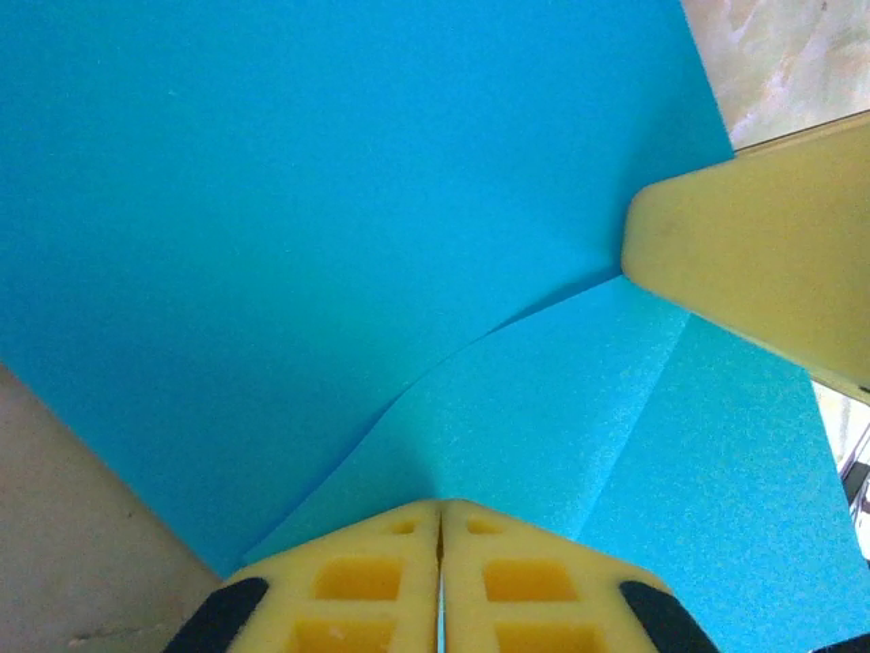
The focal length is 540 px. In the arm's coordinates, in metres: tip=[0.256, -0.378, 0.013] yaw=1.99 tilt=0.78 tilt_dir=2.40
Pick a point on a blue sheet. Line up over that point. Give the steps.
Blue sheet: pixel (294, 218)
Going straight down, the gripper lands at: (441, 493)
Offset right in the picture ≈ -0.028 m
Offset up in the picture ≈ 0.048 m
Picture right, in the arm's axes = (cos(yaw), sin(yaw)) = (cos(1.99), sin(1.99)) = (-0.407, 0.913)
Picture up, in the arm's axes = (-sin(yaw), cos(yaw)) = (-0.913, -0.407)
Move = offset right × picture right + offset up × picture up = -0.028 × (-0.407, 0.913) + 0.048 × (-0.913, -0.407) = (-0.032, -0.045) m
Target = tip + move = (0.256, -0.378) + (-0.032, -0.045) = (0.224, -0.423) m
Length of the move = √((-0.032)² + (-0.045)²) = 0.055 m
Already lined up (within 0.02 m)? 0.055 ≥ 0.02, so no
